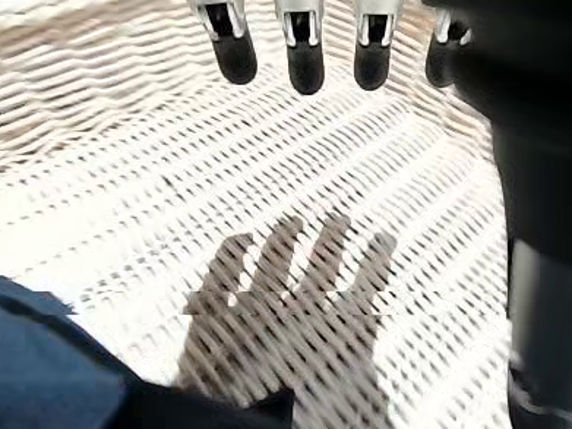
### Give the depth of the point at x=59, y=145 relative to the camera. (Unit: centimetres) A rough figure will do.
24 centimetres

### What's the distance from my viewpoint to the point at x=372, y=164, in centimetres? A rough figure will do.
27 centimetres

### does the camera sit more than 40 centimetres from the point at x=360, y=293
no

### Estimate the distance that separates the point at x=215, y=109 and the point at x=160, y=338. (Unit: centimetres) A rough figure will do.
15 centimetres

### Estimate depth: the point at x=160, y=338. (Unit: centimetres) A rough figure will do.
19 centimetres

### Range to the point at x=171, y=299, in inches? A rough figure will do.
8 inches

